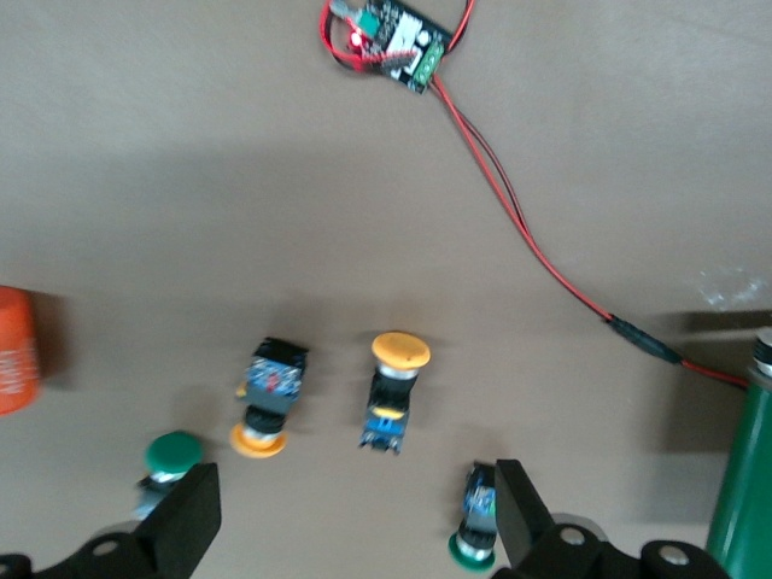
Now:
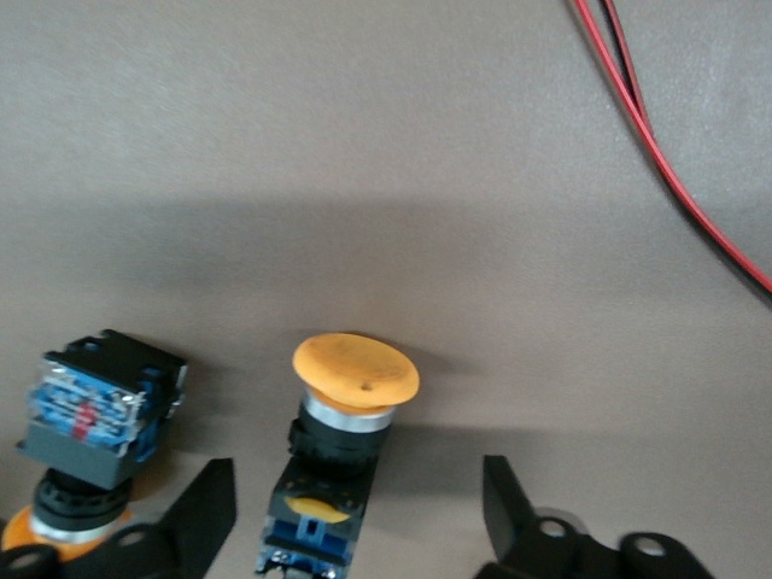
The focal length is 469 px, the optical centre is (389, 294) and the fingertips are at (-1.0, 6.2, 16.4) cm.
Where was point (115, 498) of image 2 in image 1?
[282, 419]
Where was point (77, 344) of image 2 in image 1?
[260, 346]
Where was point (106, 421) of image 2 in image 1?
[283, 383]
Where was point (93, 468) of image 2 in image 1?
[276, 405]
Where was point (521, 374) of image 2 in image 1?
[477, 346]
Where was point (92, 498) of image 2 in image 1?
[274, 419]
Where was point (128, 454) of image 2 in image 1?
[292, 397]
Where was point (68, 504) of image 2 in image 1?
[265, 422]
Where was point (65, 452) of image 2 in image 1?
[263, 398]
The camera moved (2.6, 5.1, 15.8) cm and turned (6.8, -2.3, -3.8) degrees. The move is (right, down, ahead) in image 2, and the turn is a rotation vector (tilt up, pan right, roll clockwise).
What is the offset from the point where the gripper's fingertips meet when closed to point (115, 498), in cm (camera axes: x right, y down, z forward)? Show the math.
Match in image 1: (282, 419)
Lens distortion: small
Corrected for the turn = (282, 419) rotated by (-6.8, 2.3, 3.8) degrees = (288, 472)
Shift in x = 288 - 115 = 173 px
Pixels from centre = 288 - 389 = -101 px
Depth = (focal length * move right - pixels from centre * move ahead) / shift = (469 * 2.6 - (-101) * 15.8) / 173 = (1219.4 - (-1595.8)) / 173 = 2815.2 / 173 = 16.3 cm
Right of the camera ~ -9.7 cm
Down from the camera ~ 7.2 cm
Offset = (right, down, depth) - fingertips = (-9.7, 7.2, 16.3) - (-1.0, 6.2, 16.4) = (-8.7, 1.0, -0.1) cm
Between the fingers? no
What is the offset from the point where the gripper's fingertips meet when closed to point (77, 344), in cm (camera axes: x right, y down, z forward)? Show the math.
Match in image 1: (260, 346)
Lens distortion: small
Corrected for the turn = (260, 346) rotated by (-6.8, 2.3, 3.8) degrees = (273, 394)
Shift in x = 273 - 77 = 196 px
Pixels from centre = 273 - 389 = -116 px
Depth = (focal length * move right - pixels from centre * move ahead) / shift = (469 * 2.6 - (-116) * 15.8) / 196 = (1219.4 - (-1832.8)) / 196 = 3052.2 / 196 = 15.6 cm
Right of the camera = (x - centre x) * depth / focal length = (77 - 389) * 15.6 / 469 = -10.4 cm
Down from the camera = (y - centre y) * depth / focal length = (344 - 294) * 15.6 / 469 = 1.7 cm
Offset = (right, down, depth) - fingertips = (-10.4, 1.7, 15.6) - (-1.0, 6.2, 16.4) = (-9.4, -4.5, -0.8) cm
Between the fingers? no
